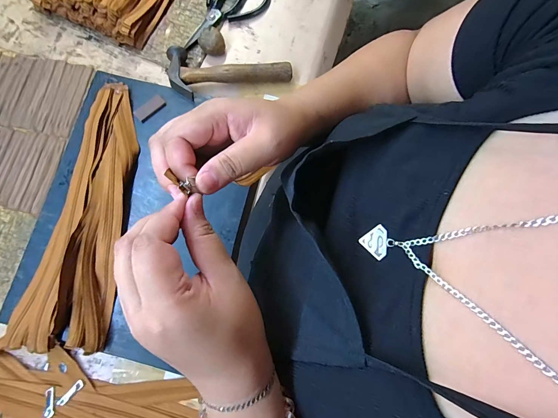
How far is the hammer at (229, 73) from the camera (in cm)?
48.4
